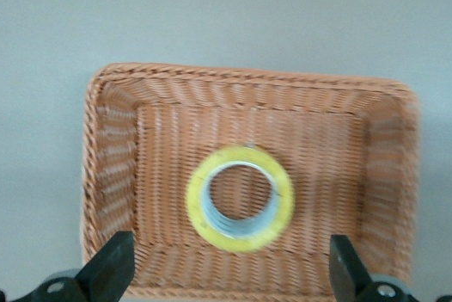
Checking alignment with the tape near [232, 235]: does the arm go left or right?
left

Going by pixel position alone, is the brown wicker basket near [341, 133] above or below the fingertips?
above

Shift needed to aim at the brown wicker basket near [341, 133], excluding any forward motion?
right 11.5 cm; up 3.3 cm

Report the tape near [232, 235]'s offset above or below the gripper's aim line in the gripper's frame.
down 7.2 cm

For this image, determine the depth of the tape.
36.0 cm

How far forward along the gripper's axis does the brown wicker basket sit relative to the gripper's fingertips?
23.9 cm

